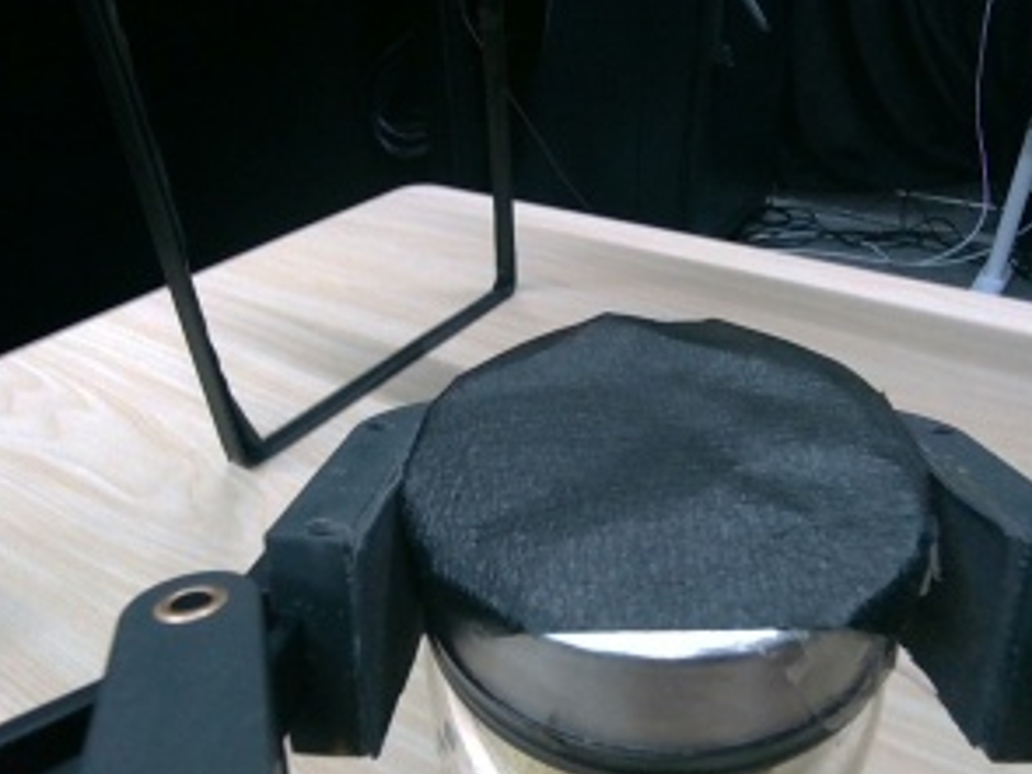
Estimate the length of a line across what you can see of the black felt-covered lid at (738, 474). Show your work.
Real size ≈ 4.5 cm
Opposite edges: (407, 474), (925, 474)
Size in the image = 925 - 407 = 518 px
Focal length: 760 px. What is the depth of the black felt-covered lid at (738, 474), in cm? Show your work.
Depth = focal length × real size / size in the image = 760 × 4.5 / 518 = 6.6 cm
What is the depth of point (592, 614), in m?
0.054
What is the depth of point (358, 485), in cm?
7.4
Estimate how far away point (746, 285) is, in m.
0.466
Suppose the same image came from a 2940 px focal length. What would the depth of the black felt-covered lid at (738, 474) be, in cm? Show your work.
Depth = focal length × real size / size in the image = 2940 × 4.5 / 518 = 25.5 cm
